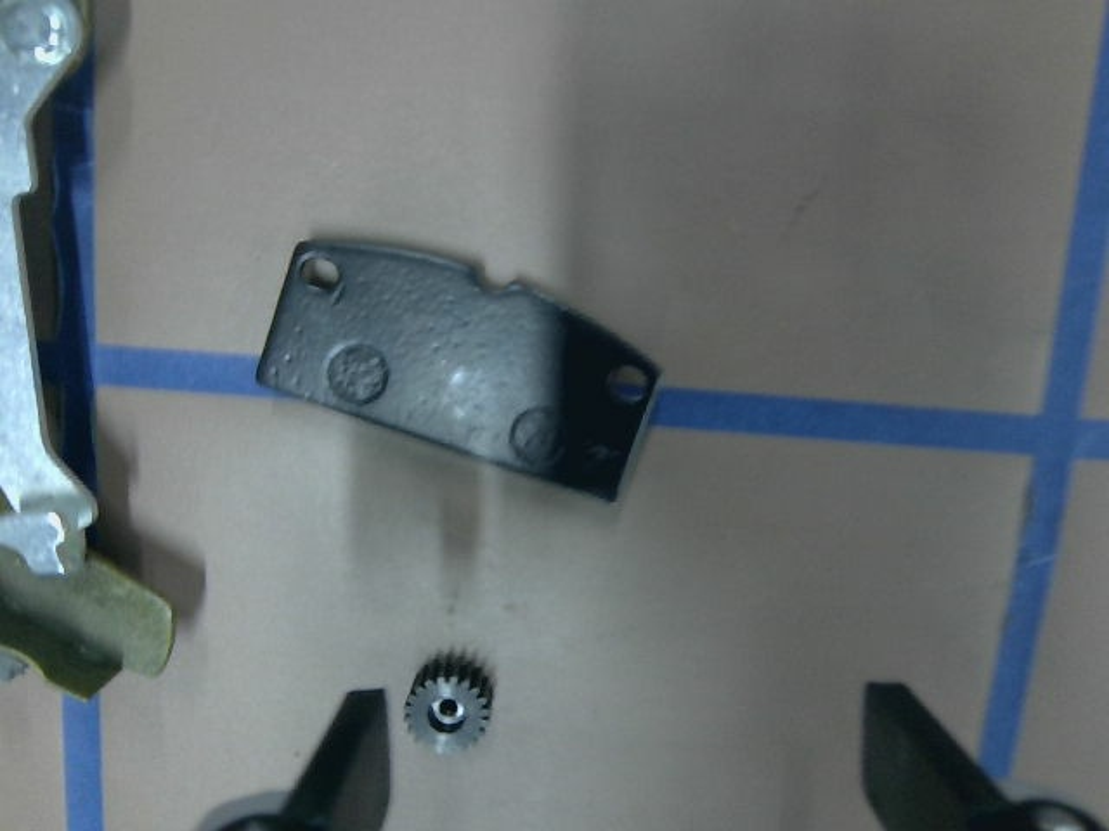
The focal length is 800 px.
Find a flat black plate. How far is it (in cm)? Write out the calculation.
Pixel: (460, 367)
Edges: (280, 297), (648, 418)
Size in pixels = sqrt((648 - 280)**2 + (418 - 297)**2) = 387 px
Physical size ~ 8.9 cm
Distance = focal length * physical size / size in pixels = 800 * 8.9 / 387 = 18.4 cm
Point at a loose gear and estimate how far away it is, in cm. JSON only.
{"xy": [453, 703], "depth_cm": 21.1}
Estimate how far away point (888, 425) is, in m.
0.201
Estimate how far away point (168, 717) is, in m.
0.211
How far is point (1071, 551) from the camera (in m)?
0.208
